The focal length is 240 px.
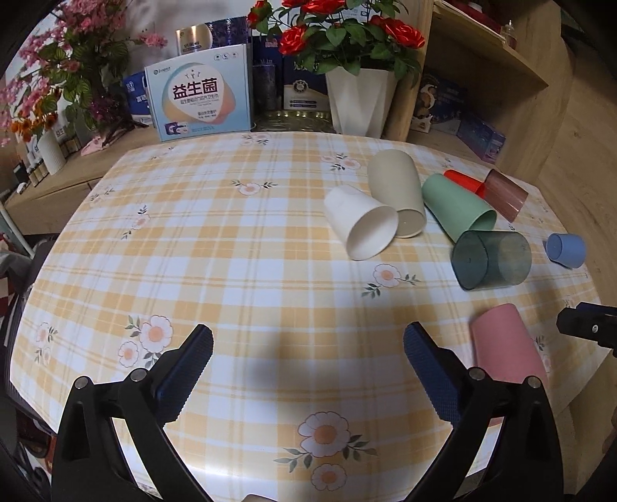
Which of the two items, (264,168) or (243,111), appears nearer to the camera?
(264,168)

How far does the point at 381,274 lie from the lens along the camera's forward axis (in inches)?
9.43

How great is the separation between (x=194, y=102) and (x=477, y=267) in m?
0.654

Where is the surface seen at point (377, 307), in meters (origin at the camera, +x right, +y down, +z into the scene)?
(0.067, 0.048, 0.215)

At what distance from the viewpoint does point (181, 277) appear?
22.4 cm

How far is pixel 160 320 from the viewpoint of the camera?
0.191 metres

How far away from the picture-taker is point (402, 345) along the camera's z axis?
191mm

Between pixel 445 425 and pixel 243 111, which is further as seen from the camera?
pixel 243 111

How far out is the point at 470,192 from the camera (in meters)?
0.245

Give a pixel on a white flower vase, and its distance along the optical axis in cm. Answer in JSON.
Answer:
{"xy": [363, 100], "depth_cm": 40.9}

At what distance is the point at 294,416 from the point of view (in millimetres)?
152

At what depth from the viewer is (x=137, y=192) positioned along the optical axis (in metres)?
0.319

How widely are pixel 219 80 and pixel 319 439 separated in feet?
2.133

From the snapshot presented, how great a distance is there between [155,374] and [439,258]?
293 mm

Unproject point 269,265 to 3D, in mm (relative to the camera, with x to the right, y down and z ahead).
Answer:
(-38, 9, 240)

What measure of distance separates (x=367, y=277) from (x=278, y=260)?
0.305 ft

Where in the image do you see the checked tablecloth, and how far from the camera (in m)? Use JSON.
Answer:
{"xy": [231, 251], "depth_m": 0.249}

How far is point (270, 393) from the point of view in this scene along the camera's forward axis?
16.2 cm
